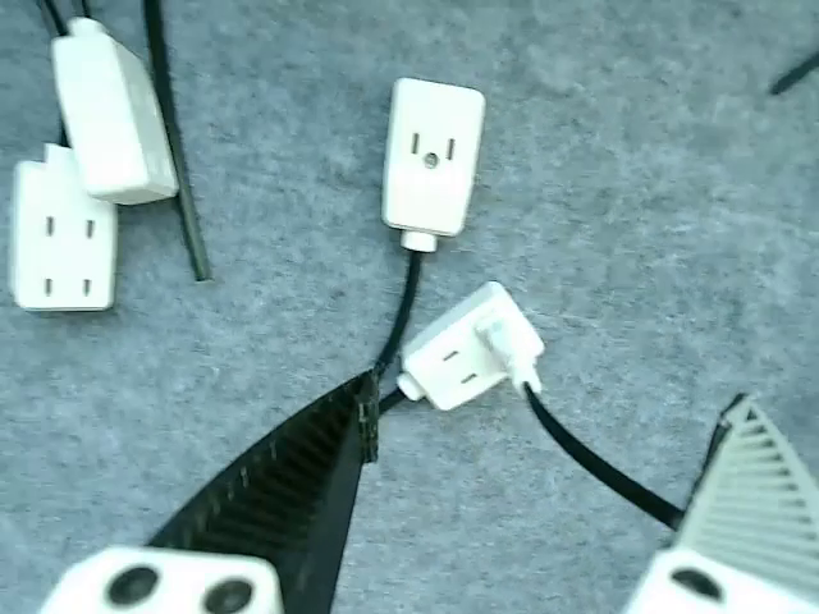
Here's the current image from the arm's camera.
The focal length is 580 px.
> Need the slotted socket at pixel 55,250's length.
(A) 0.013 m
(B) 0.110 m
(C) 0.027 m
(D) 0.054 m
(D) 0.054 m
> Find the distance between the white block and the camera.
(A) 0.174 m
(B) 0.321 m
(A) 0.174 m
